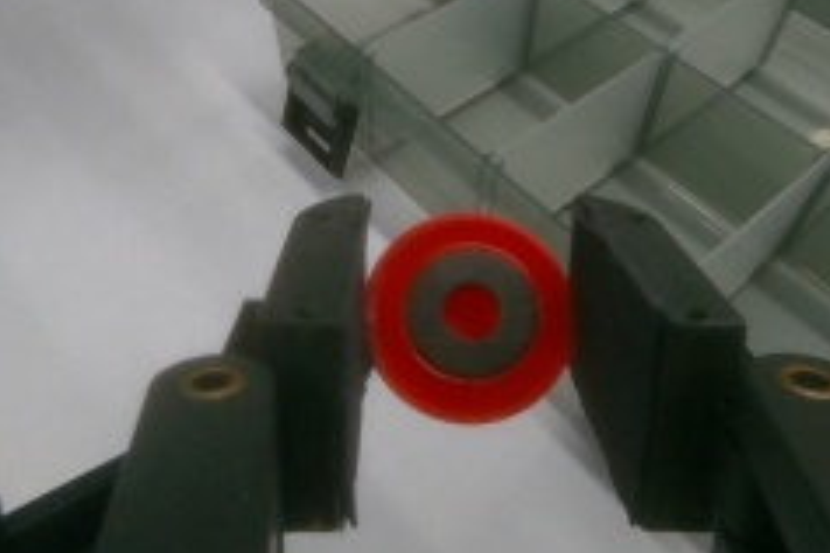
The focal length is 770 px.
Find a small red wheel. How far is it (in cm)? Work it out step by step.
Location: (467, 288)
Opposite edges: (469, 215), (469, 421)
Apparent span = 421 - 215 = 206 px
Real span ≈ 2.4 cm
Depth = focal length · real span / apparent span = 770 · 2.4 / 206 = 9.0 cm
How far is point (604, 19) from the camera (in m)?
0.209
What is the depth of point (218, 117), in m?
0.242
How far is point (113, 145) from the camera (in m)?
0.234
